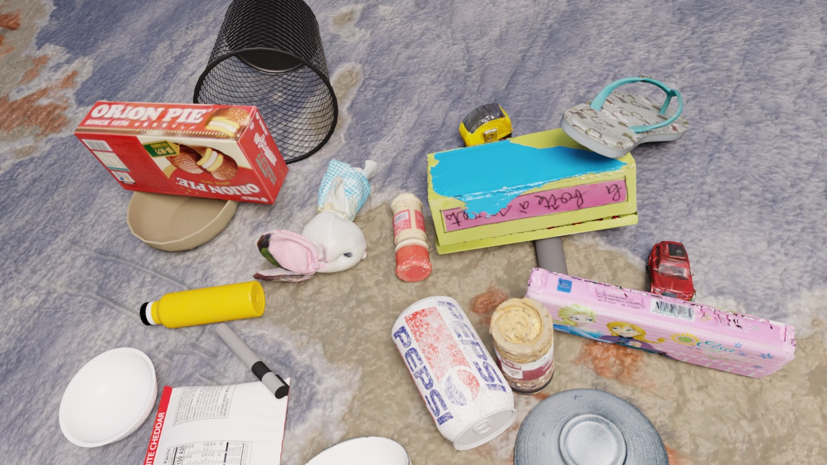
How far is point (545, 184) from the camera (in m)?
0.634
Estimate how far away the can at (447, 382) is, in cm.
58.1
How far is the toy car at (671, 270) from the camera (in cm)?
60.4
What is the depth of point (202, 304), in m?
0.685
